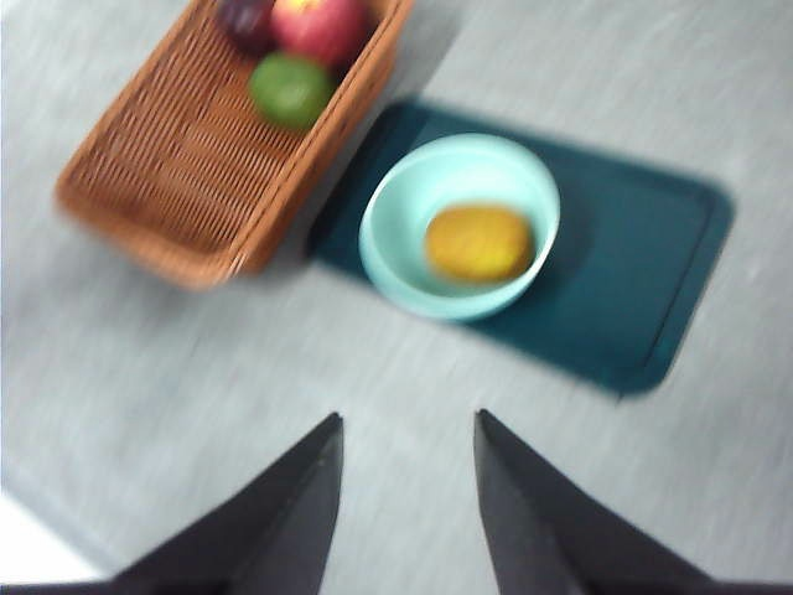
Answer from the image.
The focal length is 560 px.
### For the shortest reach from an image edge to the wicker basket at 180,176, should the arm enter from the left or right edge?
left

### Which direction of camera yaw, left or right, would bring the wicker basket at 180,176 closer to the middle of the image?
left

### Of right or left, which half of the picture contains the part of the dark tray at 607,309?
right

